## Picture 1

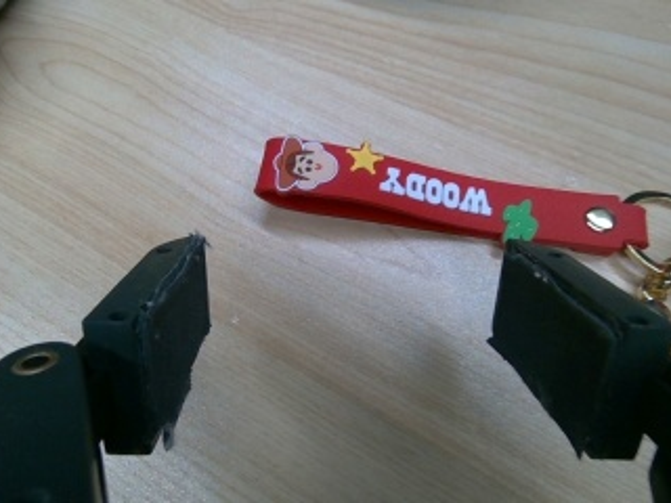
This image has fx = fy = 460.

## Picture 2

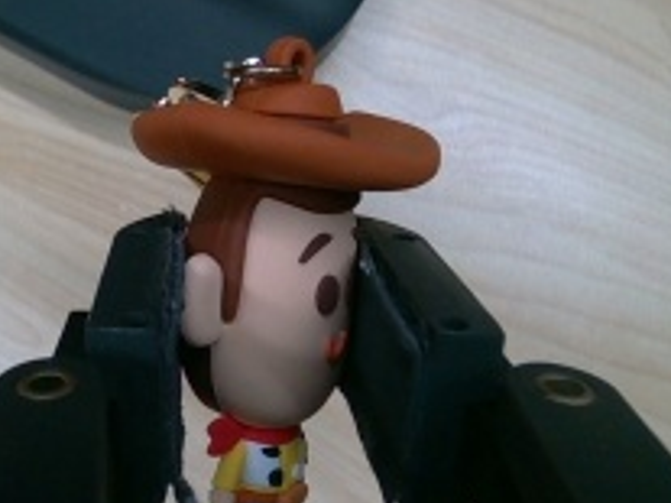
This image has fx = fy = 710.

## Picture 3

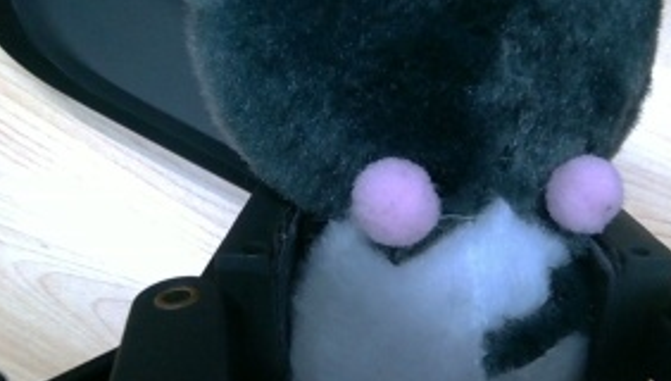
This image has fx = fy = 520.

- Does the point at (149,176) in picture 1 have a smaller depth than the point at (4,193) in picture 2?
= Yes
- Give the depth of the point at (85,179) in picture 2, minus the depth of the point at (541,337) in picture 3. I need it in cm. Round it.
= 19
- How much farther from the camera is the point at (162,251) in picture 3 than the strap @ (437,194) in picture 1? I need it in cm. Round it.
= 14
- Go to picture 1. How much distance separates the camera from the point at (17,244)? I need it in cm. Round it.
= 13
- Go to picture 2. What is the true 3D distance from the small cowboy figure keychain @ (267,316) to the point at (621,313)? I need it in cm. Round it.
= 24
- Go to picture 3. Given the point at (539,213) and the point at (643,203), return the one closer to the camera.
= point at (539,213)
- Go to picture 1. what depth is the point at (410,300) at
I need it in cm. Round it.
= 13
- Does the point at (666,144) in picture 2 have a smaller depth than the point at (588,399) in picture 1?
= No
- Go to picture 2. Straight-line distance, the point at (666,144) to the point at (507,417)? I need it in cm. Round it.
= 26
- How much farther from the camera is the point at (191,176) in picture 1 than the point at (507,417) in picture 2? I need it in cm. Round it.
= 7
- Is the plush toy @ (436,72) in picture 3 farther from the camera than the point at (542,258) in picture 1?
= No
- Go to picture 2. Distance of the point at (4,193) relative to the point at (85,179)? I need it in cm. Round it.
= 3
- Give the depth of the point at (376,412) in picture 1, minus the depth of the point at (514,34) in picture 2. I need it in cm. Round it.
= -18
